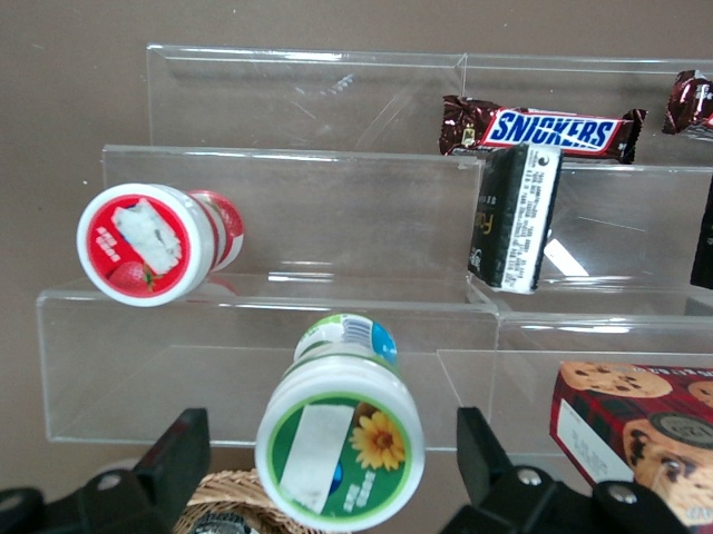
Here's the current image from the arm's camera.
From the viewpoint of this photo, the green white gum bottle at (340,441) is 5 inches away.
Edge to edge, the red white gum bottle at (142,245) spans 2 inches.
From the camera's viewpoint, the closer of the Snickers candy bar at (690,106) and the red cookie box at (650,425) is the red cookie box.
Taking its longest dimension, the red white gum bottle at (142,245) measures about 3 inches.
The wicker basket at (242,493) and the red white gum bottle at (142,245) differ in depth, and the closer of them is the red white gum bottle.
